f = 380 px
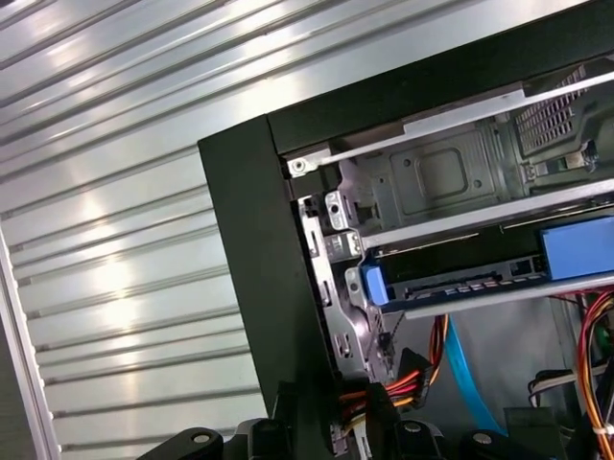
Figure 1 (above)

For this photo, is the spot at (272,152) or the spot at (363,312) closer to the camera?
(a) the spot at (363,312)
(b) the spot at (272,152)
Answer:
b
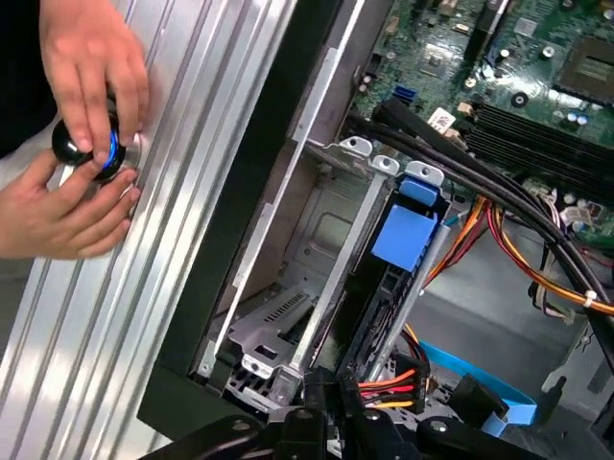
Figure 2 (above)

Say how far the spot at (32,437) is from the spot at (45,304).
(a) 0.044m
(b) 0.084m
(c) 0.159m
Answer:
c
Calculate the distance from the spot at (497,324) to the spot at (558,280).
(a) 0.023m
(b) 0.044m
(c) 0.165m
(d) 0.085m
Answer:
d
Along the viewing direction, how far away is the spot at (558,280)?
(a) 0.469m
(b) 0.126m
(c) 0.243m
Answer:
c
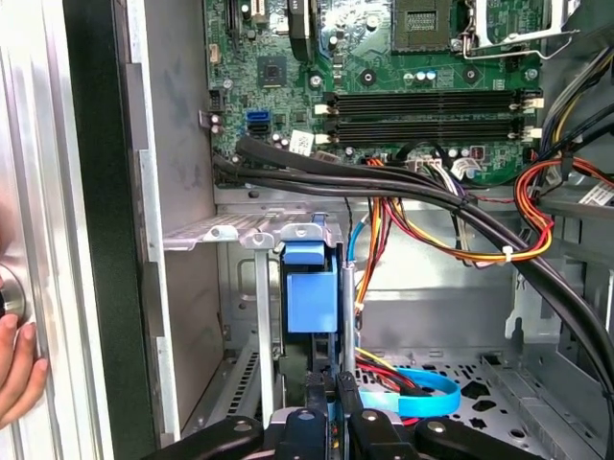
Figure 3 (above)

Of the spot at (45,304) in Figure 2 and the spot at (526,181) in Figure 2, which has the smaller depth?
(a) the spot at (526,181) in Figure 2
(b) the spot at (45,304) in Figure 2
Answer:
a
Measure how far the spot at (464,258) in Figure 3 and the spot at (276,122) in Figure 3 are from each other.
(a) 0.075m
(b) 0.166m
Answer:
b
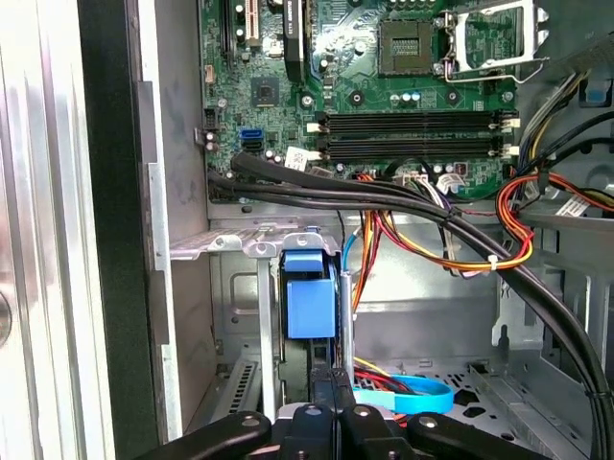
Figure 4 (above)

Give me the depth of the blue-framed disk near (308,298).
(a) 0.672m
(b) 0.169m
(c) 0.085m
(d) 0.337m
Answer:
b
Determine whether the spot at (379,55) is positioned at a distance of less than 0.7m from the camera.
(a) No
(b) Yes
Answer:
b
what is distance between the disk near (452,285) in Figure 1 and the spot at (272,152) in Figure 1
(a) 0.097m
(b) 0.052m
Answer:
a
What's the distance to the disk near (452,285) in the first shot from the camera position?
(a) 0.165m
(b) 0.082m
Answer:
a
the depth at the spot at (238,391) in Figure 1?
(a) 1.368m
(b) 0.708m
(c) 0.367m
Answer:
c
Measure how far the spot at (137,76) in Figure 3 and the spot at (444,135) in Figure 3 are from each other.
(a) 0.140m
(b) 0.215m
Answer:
b
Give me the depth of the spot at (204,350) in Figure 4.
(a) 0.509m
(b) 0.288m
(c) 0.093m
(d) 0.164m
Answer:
b
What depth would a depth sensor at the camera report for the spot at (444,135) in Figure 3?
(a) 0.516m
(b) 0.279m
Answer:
b
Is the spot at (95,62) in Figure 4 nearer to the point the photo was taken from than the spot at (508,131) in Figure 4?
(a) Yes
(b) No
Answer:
a
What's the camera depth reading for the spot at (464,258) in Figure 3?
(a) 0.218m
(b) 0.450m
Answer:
a
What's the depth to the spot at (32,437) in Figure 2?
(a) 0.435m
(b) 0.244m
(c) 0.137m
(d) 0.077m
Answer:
a
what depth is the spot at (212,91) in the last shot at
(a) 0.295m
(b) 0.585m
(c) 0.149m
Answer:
a
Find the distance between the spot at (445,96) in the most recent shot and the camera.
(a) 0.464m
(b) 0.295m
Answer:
b
